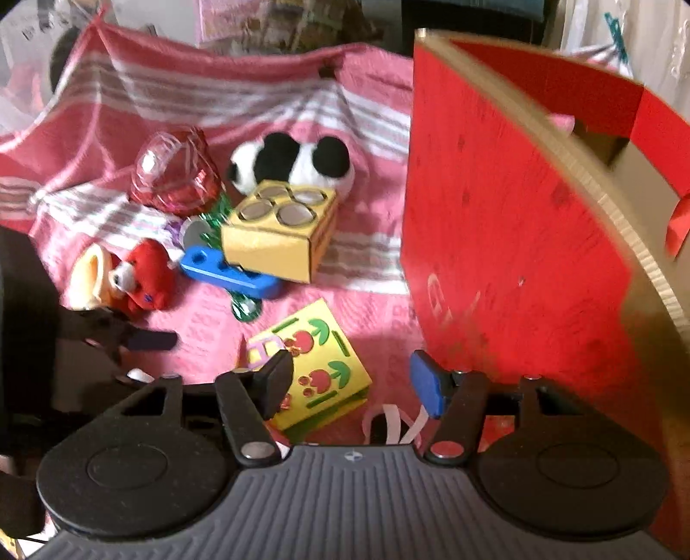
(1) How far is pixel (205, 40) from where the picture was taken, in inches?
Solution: 25.7 inches
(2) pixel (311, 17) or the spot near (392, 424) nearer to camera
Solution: The spot near (392, 424)
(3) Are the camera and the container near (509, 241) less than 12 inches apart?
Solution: Yep
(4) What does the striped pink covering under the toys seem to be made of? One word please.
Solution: Fabric
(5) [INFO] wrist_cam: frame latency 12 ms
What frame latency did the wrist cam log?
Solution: The log shows a frame latency of 12 ms.
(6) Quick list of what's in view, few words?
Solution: Gripper, yellow boxes, plush toys, blue object, big red box, striped cloth
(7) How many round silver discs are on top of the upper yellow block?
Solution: There are four round discs on it.
